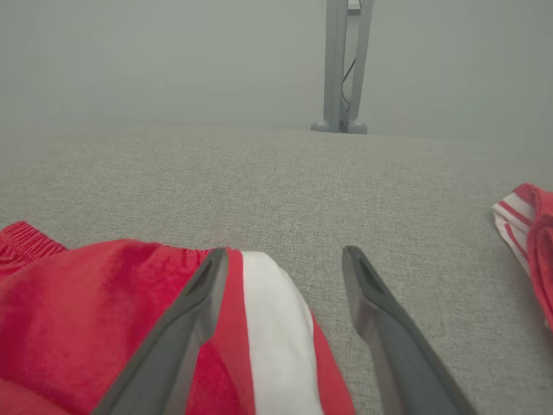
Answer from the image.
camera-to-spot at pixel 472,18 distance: 43.6 centimeters
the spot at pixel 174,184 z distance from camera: 25.0 centimeters
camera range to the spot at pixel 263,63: 54.4 centimeters
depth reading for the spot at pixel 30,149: 33.4 centimeters
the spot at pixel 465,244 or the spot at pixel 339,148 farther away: the spot at pixel 339,148
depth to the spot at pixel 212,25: 51.7 centimeters
